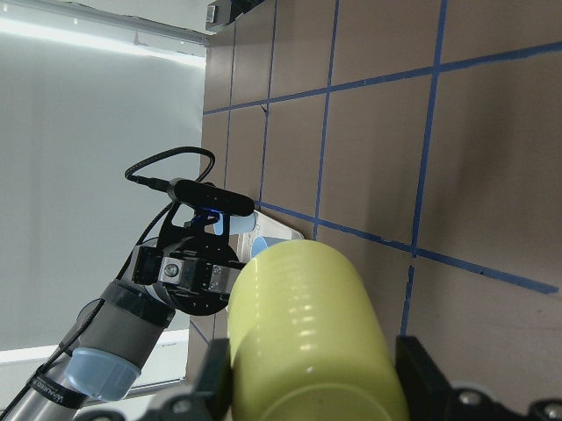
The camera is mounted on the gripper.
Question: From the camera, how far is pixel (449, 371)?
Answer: 0.504 m, roughly.

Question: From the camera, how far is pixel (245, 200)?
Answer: 0.415 m, roughly.

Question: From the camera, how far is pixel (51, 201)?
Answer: 1.282 m, roughly.

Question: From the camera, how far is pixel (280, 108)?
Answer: 0.889 m, roughly.

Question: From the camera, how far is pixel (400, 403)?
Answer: 0.123 m, roughly.

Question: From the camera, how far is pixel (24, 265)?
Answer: 1.283 m, roughly.

